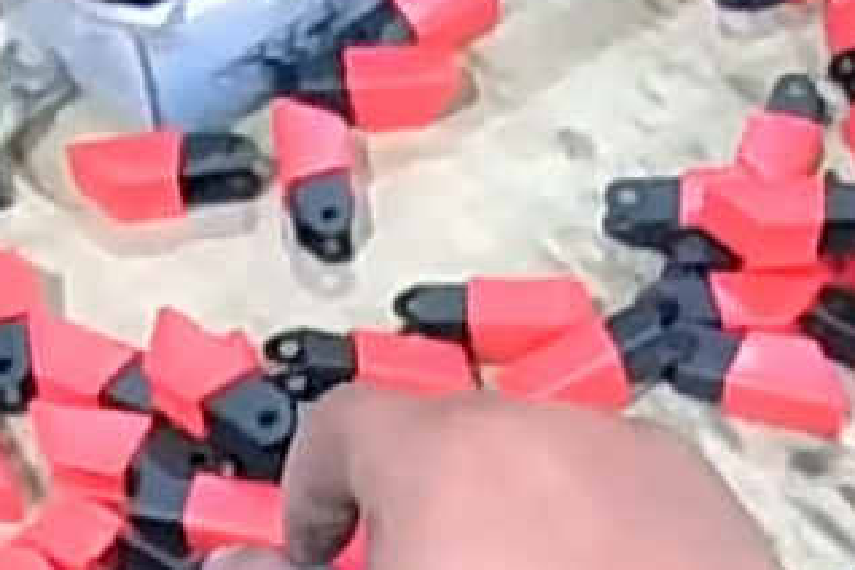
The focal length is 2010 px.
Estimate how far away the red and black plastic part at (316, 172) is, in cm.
96.0
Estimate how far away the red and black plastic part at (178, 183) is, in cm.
94.5
